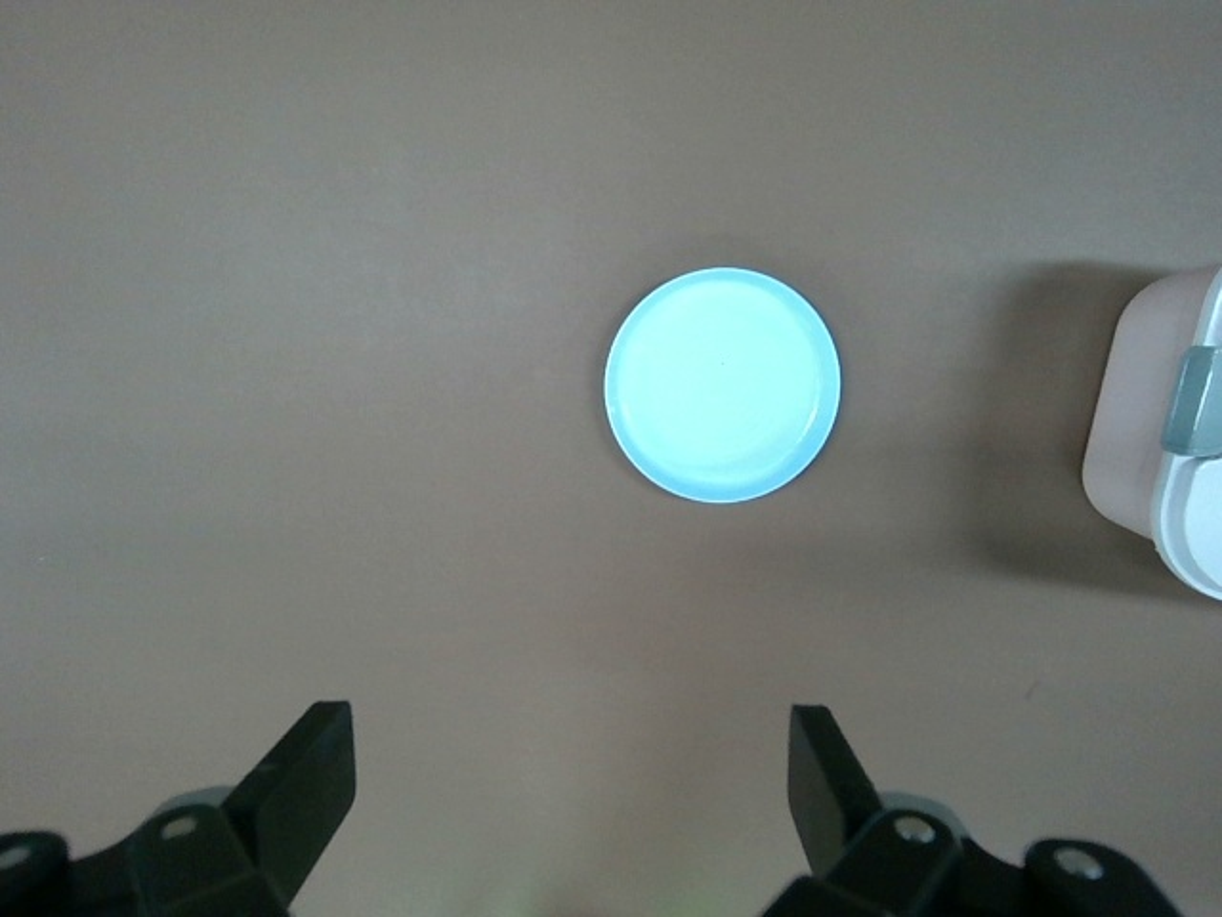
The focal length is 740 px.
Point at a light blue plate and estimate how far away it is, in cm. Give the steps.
Pixel: (722, 363)
Edges: (606, 384), (839, 384)
Size in pixels = 839 - 606 = 233 px
Actual size ≈ 18.5 cm
Distance from the camera = focal length × actual size / size in pixels = 740 × 18.5 / 233 = 58.8 cm
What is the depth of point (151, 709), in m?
0.682
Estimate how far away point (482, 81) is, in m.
0.580
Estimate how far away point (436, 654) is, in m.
0.657
